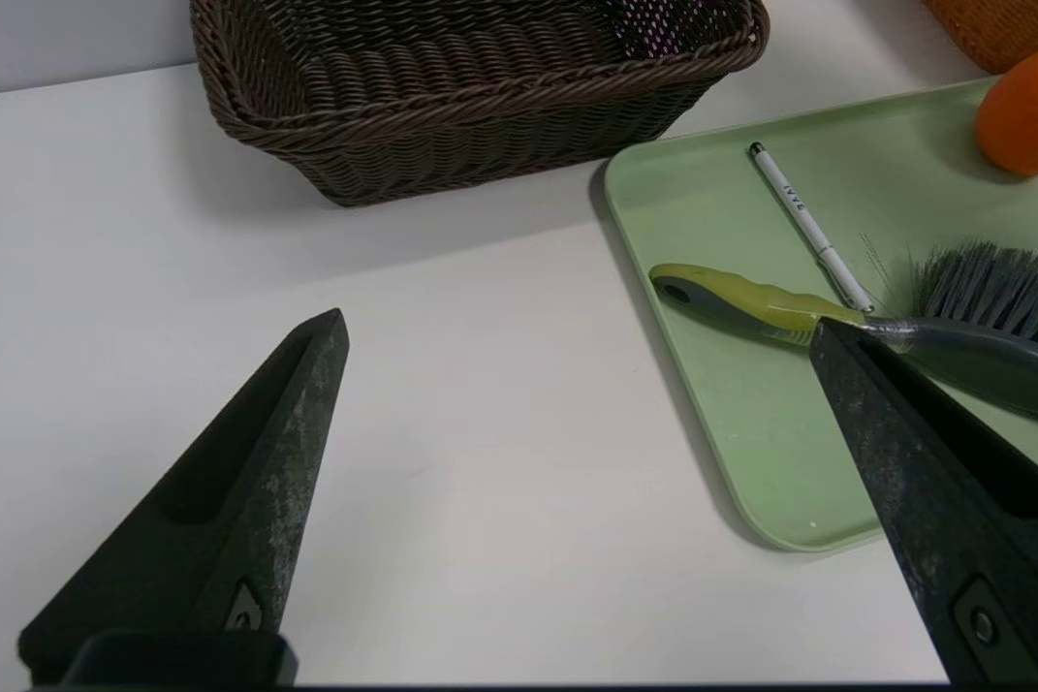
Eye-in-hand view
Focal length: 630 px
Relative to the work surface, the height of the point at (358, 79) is 1.5 centimetres.
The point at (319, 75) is 1.6 centimetres above the work surface.
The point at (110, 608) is 24.8 centimetres above the work surface.
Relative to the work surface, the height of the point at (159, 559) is 24.5 centimetres.
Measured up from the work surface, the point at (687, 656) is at 0.0 centimetres.
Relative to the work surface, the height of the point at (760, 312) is 2.6 centimetres.
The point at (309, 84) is 1.7 centimetres above the work surface.
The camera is 31.6 centimetres above the work surface.
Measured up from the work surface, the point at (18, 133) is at 0.0 centimetres.
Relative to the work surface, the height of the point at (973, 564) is 23.6 centimetres.
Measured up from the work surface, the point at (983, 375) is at 2.0 centimetres.
